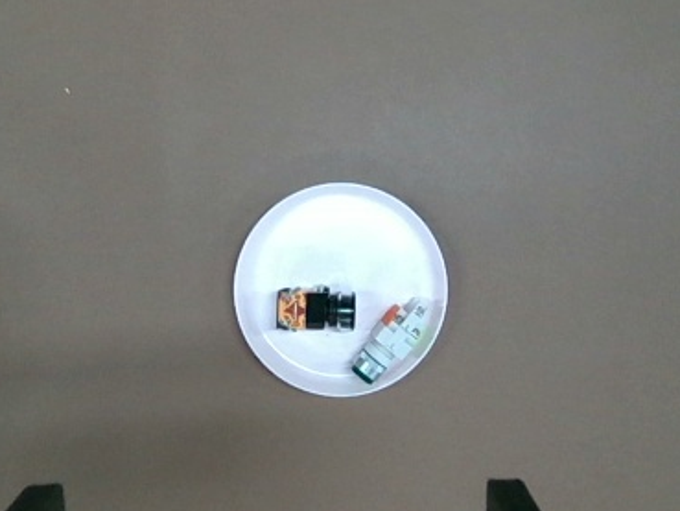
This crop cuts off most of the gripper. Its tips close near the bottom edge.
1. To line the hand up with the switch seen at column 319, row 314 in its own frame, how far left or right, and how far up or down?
right by 1.2 centimeters and down by 5.8 centimeters
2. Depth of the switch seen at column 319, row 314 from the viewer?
60.3 centimeters
